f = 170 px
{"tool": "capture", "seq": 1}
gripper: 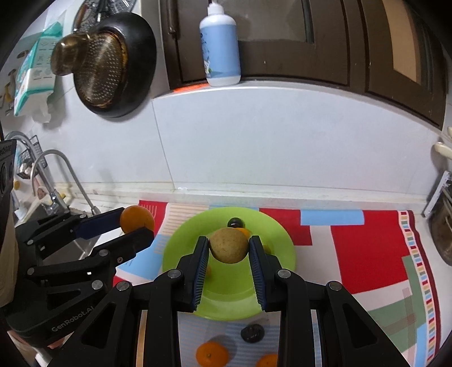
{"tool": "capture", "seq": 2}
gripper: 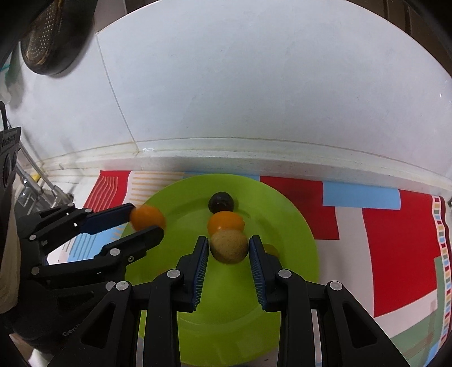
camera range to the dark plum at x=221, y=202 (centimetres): 18.9
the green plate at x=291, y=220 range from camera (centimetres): 17.7
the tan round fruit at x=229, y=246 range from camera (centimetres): 10.8
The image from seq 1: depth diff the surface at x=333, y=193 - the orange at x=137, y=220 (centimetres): 17.9
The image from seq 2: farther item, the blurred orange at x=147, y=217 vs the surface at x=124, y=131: surface at x=124, y=131
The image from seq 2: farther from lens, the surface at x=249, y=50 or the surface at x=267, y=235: surface at x=267, y=235
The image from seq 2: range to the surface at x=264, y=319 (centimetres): 12.4
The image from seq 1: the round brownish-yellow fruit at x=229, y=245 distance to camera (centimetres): 10.9
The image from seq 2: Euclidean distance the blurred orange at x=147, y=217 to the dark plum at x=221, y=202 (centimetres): 8.0
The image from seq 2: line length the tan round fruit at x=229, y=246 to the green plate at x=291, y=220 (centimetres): 9.6
